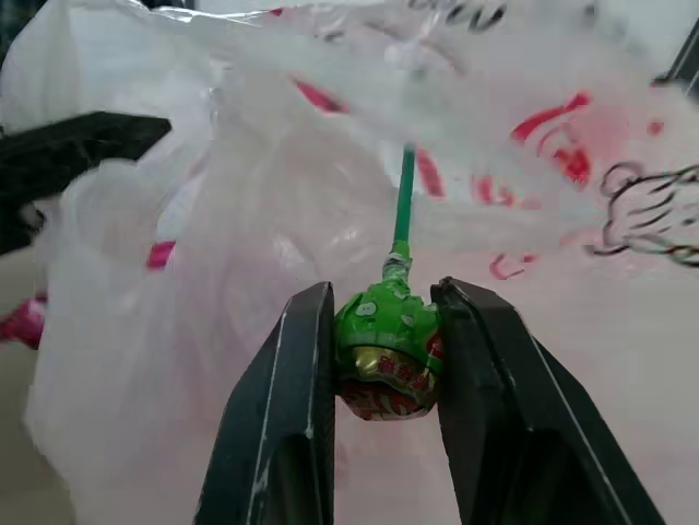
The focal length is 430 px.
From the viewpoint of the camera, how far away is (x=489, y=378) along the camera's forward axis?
6.4 cm

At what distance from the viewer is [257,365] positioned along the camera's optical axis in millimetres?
68

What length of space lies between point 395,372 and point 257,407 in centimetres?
2.6

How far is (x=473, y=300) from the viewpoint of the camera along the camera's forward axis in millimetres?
79

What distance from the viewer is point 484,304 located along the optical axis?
78 mm

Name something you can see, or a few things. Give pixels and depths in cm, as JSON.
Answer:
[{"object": "green lollipop", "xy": [384, 349], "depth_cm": 7.7}]

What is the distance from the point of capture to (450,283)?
0.091 metres

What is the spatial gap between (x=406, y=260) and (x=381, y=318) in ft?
0.091

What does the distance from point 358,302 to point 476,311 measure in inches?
0.92

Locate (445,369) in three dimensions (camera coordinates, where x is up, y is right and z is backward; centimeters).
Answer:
(-2.0, 1.9, -7.9)

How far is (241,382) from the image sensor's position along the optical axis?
0.067 m

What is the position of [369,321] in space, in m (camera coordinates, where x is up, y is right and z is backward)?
(-0.011, 0.005, -0.081)

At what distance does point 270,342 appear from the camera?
0.072 meters

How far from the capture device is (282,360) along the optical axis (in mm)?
68
